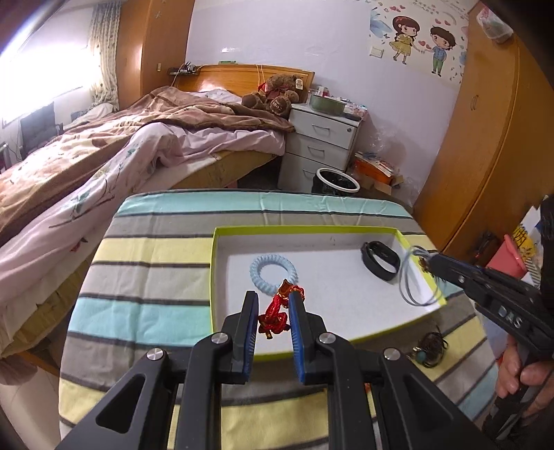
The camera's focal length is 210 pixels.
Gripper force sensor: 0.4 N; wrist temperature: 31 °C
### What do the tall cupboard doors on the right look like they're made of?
They look like they're made of wood or a wood-effect board.

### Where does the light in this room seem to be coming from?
Bright daylight seems to be coming in through the window on the left.

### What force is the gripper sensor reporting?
0.4 N

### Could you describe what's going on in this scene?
This is a bedroom with an unmade bed, a drawer cabinet and a table covered in a striped cloth. On the table is a white tray with a lime-green rim, holding a few small items such as a blue coiled ring and a black band. Black gripper parts reach in from the bottom, and a hand holds a black device on the right.

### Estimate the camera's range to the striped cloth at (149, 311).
0.184m

